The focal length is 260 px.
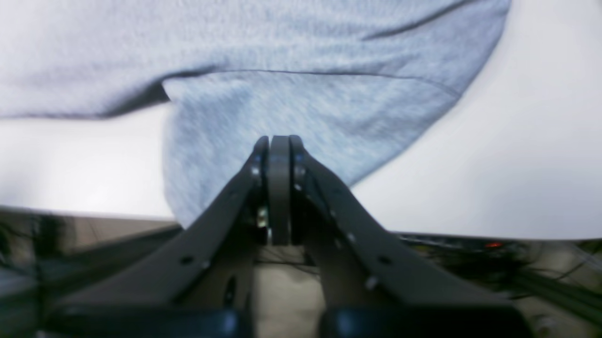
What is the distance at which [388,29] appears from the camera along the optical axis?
211mm

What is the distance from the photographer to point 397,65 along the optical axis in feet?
0.687

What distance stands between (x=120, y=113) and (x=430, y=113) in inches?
10.62

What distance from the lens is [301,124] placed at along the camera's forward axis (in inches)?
8.44

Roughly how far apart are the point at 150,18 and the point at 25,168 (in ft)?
0.601

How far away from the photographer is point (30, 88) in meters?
0.247

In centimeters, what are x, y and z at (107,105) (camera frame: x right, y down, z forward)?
(-17.9, -5.9, 23.6)

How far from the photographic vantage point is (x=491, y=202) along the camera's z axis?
19.1 centimetres

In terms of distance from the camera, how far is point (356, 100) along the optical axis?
21.0 cm

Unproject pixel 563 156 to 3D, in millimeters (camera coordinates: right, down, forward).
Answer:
(195, -10, 189)

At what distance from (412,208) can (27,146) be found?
1.147 feet

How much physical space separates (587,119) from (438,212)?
133mm

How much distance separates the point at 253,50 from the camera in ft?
0.744

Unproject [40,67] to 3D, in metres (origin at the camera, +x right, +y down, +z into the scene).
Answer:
(-0.256, -0.100, 0.248)

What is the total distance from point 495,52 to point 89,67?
1.175 feet

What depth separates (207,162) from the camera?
0.712 feet

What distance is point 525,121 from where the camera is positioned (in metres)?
0.194

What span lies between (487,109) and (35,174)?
1.291ft
